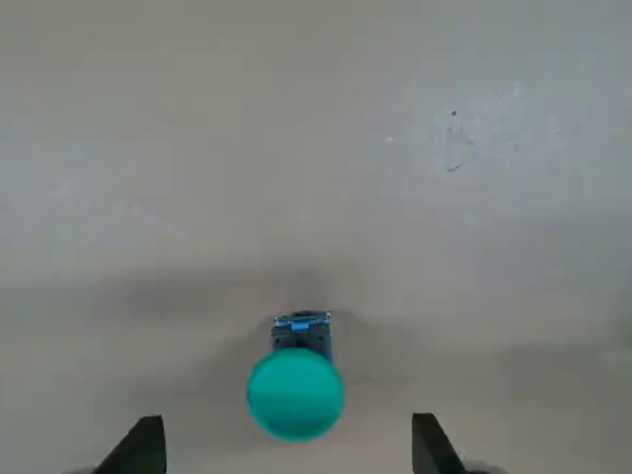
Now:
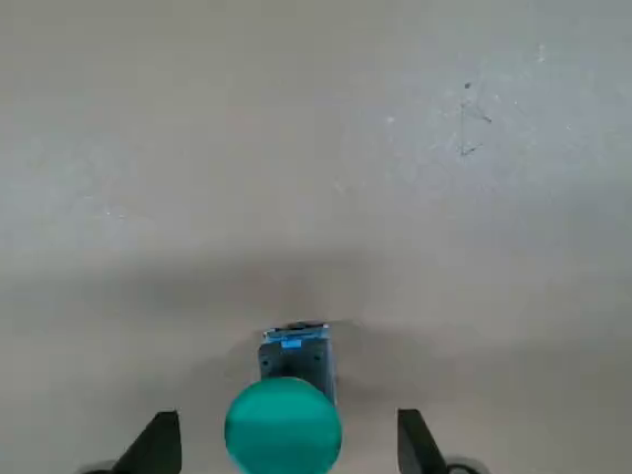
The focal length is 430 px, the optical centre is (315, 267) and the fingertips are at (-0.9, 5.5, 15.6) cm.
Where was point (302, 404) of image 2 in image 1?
[312, 368]
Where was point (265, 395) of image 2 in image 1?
[281, 360]
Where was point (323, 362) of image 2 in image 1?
[327, 342]
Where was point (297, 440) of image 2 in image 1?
[307, 397]
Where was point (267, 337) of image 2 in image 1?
[277, 321]
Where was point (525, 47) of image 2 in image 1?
[501, 84]
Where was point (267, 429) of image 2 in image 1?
[282, 388]
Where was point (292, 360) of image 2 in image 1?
[301, 338]
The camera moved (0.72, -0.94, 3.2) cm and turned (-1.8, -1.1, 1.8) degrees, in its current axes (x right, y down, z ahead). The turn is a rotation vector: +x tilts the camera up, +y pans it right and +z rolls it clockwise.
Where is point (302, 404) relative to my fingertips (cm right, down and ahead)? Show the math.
In image 1: (312, 368)
Lens distortion: small
Corrected for the turn = (312, 368) rotated by (1.8, 1.1, -1.8) degrees = (323, 354)
Shift in y = 354 − 404 = -50 px
Pixels from centre = 354 − 267 = 87 px
Depth = (focal length × move down − pixels from centre × move ahead) / shift = (430 × (-0.94) − 87 × 3.2) / (-50) = (-404.2 − 278.4) / (-50) = -682.6 / (-50) = 13.7 cm
Right of the camera = (x − centre x) × depth / focal length = (302 − 315) × 13.7 / 430 = -0.4 cm
Down from the camera = (y − centre y) × depth / focal length = (404 − 267) × 13.7 / 430 = 4.4 cm
Offset = (right, down, depth) − fingertips = (-0.4, 4.4, 13.7) − (-0.9, 5.5, 15.6) = (0.5, -1.1, -1.9) cm
Between the fingers? maybe
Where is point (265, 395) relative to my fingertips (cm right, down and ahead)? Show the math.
In image 1: (281, 360)
Lens distortion: small
Corrected for the turn = (281, 360) rotated by (1.8, 1.1, -1.8) degrees = (292, 347)
Shift in y = 347 − 395 = -48 px
Pixels from centre = 347 − 267 = 80 px
Depth = (focal length × move down − pixels from centre × move ahead) / shift = (430 × (-0.94) − 80 × 3.2) / (-48) = (-404.2 − 256) / (-48) = -660.2 / (-48) = 13.8 cm
Right of the camera = (x − centre x) × depth / focal length = (265 − 315) × 13.8 / 430 = -1.6 cm
Down from the camera = (y − centre y) × depth / focal length = (395 − 267) × 13.8 / 430 = 4.1 cm
Offset = (right, down, depth) − fingertips = (-1.6, 4.1, 13.8) − (-0.9, 5.5, 15.6) = (-0.7, -1.4, -1.8) cm
Between the fingers? maybe
